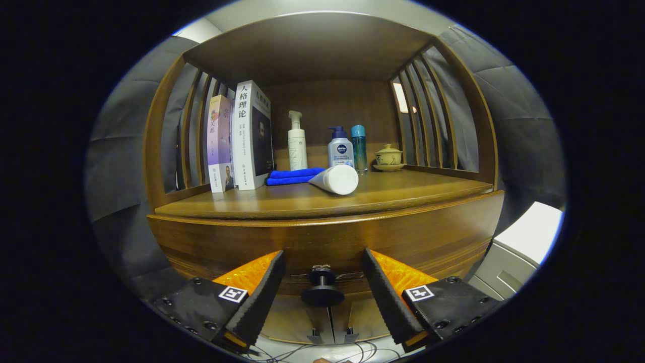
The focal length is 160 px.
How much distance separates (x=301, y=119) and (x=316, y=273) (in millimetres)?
458

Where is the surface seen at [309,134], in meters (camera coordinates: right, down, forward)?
(-0.051, -0.179, 0.458)

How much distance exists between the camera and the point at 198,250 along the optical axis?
13.6 cm

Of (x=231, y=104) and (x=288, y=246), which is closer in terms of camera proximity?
(x=288, y=246)

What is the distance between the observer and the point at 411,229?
0.137 m

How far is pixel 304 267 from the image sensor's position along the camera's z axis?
139mm

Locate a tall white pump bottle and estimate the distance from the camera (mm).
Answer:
[298,143], 363 mm

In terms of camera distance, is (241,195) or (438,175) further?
(438,175)

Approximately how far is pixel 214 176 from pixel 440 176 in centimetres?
43.2

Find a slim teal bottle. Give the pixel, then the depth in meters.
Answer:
(359,148), 0.382 meters

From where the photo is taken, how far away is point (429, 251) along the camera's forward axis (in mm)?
143

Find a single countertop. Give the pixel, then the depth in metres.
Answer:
(303,198), 0.185 metres

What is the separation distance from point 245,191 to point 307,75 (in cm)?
42.9

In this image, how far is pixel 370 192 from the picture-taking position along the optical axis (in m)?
0.190

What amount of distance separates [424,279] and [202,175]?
1.320 ft

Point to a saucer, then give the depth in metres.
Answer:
(388, 168), 0.396 metres

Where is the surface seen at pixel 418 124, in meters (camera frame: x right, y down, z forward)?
(0.247, -0.196, 0.363)

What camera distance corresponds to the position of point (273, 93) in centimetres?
42.7

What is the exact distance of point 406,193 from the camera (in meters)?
0.168

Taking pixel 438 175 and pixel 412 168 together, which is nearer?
pixel 438 175

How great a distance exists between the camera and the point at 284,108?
439 mm
